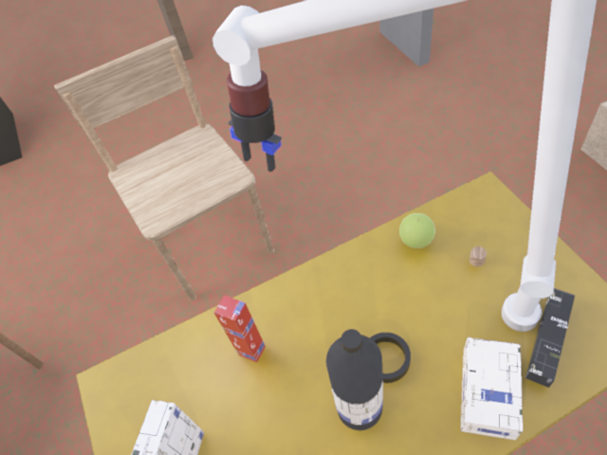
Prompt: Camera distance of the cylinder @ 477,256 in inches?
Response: 42.9 inches

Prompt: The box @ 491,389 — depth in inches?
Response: 34.9 inches

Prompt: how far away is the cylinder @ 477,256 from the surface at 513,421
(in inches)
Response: 14.3 inches

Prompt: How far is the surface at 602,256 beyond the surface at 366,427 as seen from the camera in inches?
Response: 41.6 inches

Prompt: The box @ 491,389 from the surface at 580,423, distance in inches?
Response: 39.9 inches

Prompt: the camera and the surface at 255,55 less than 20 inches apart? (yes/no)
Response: no

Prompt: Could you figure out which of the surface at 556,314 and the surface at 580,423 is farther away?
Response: the surface at 580,423

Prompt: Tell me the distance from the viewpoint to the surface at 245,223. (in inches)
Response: 91.8 inches

